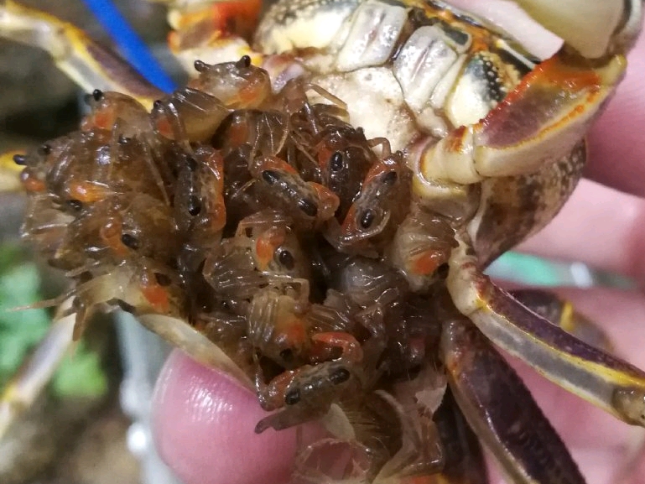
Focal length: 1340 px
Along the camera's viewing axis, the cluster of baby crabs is 0.132 m out.
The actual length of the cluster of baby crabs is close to 0.052 m.
